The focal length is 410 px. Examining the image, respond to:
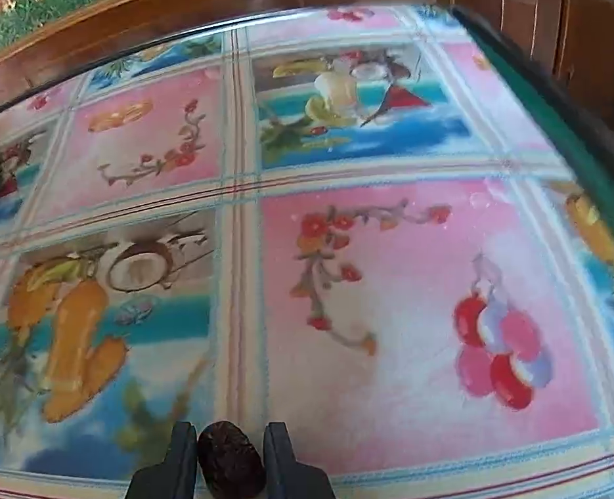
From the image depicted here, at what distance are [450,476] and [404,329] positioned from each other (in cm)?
5.3

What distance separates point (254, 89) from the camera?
250 mm

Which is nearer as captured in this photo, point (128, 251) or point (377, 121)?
point (128, 251)

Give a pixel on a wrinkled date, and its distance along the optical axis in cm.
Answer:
[232,472], 9.9 cm

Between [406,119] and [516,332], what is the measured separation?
134 mm

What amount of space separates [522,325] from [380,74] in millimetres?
182

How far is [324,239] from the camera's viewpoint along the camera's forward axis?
169 mm

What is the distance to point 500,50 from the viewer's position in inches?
10.57

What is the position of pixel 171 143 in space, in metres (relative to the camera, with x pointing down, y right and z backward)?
(-0.066, -0.078, -0.228)

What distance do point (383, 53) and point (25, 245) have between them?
264 millimetres

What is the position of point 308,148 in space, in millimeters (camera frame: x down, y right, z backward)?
(-53, 2, -209)

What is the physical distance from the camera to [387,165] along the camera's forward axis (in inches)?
7.70

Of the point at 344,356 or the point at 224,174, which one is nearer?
the point at 344,356

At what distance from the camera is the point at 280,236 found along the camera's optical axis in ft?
0.564

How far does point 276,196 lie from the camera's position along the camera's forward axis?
0.617 feet

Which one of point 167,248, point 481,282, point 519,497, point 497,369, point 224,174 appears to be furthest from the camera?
point 224,174

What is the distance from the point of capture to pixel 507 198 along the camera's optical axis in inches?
6.96

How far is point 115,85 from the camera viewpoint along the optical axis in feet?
0.939
